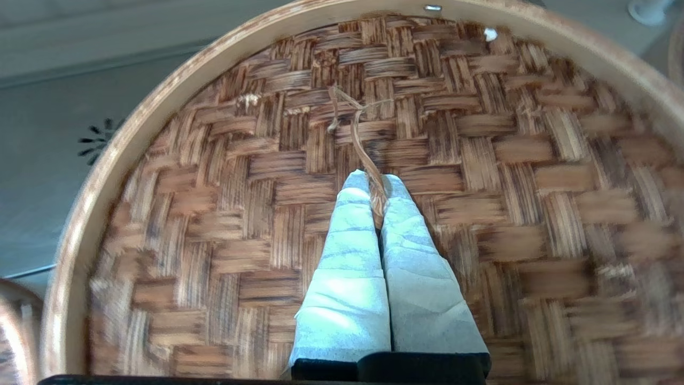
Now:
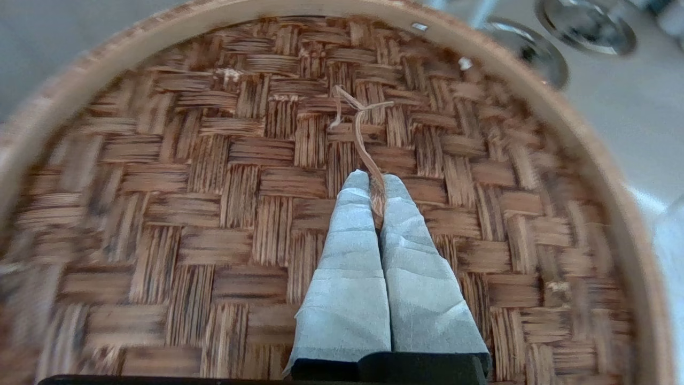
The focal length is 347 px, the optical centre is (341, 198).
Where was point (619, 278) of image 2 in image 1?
out of view
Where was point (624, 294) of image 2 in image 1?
out of view
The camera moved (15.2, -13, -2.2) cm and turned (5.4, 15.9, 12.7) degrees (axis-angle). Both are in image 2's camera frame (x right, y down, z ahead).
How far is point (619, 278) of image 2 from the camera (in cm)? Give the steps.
Match in image 1: out of view, so can't triangulate
Estimated depth ≈ 15.3 cm
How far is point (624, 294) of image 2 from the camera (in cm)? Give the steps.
Match in image 1: out of view, so can't triangulate
Estimated depth ≈ 15.0 cm
